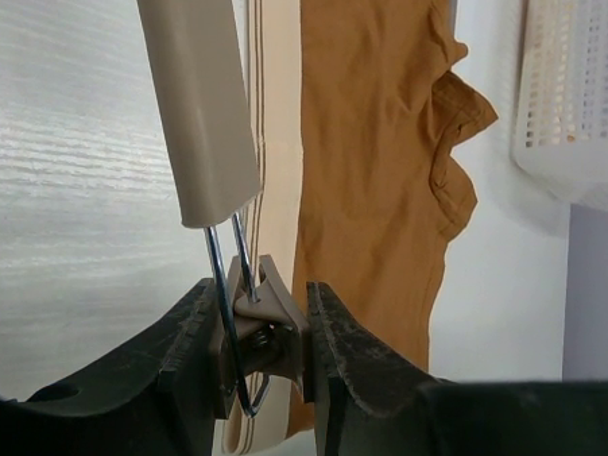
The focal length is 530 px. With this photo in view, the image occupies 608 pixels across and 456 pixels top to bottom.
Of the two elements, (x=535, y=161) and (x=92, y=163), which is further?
(x=535, y=161)

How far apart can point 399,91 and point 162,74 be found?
11.04 inches

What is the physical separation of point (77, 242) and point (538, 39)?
0.525 meters

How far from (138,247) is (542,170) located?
0.462 m

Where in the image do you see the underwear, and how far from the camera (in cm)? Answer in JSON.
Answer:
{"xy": [370, 143], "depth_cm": 33.3}

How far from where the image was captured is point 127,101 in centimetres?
20.6

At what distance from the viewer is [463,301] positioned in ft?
1.555

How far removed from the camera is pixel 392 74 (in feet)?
1.155

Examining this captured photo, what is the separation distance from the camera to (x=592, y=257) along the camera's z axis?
30.79 inches

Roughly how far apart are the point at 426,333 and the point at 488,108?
0.175 meters

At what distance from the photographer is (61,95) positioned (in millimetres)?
186

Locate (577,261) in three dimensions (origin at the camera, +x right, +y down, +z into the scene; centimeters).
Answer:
(40.7, 4.9, 79.4)

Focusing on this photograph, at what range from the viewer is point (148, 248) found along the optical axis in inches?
8.53

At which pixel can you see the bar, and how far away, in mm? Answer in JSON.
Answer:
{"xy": [194, 62], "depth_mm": 100}

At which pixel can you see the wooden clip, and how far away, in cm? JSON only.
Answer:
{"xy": [262, 329], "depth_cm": 13.3}

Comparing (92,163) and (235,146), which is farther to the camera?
(92,163)

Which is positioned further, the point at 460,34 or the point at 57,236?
the point at 460,34

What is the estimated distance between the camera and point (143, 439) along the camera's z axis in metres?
0.064

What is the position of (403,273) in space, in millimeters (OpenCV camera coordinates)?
(70, 32, 373)

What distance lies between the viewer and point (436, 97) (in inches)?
15.43
